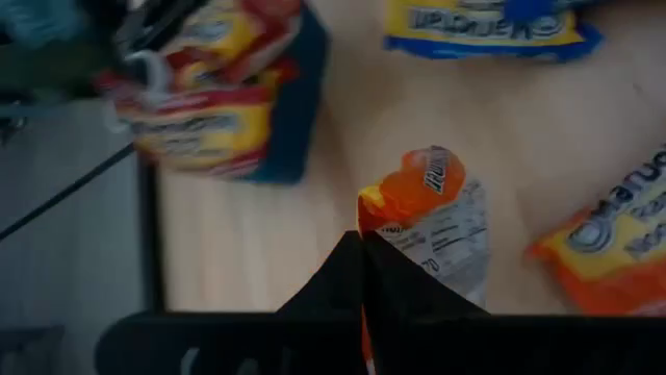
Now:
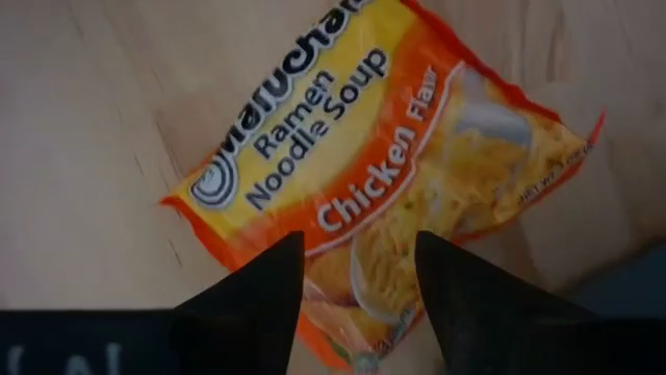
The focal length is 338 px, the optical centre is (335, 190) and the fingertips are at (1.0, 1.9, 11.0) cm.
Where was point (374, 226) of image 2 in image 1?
out of view
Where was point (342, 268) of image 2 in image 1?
out of view
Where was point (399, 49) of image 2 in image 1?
out of view
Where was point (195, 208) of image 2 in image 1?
[565, 254]
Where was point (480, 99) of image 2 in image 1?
out of view
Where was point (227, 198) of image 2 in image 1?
[602, 248]
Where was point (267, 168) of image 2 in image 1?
[645, 229]
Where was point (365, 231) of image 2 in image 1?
out of view
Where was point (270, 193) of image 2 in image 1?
[648, 247]
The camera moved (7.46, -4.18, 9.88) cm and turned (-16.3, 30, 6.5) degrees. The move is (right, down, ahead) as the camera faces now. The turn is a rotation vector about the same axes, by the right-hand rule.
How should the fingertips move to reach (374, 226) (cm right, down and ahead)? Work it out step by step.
In image 1: out of view, so can't triangulate
Depth by eye ≈ 12.0 cm
Right of the camera = (x - centre x) · depth / focal length = (374 - 335) · 12.0 / 338 = 1.4 cm
Down from the camera = (y - centre y) · depth / focal length = (226 - 190) · 12.0 / 338 = 1.3 cm
From the fingertips = (right, down, depth) - fingertips = (1.4, 1.3, 12.0) - (1.0, 1.9, 11.0) = (0.4, -0.6, 1.0) cm
Is that point where the fingertips would close? maybe
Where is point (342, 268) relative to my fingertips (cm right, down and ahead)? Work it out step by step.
In image 1: out of view, so can't triangulate
Depth by eye ≈ 12.3 cm
Right of the camera = (x - centre x) · depth / focal length = (342 - 335) · 12.3 / 338 = 0.3 cm
Down from the camera = (y - centre y) · depth / focal length = (268 - 190) · 12.3 / 338 = 2.8 cm
From the fingertips = (right, down, depth) - fingertips = (0.3, 2.8, 12.3) - (1.0, 1.9, 11.0) = (-0.7, 0.9, 1.3) cm
Is that point where the fingertips would close? maybe
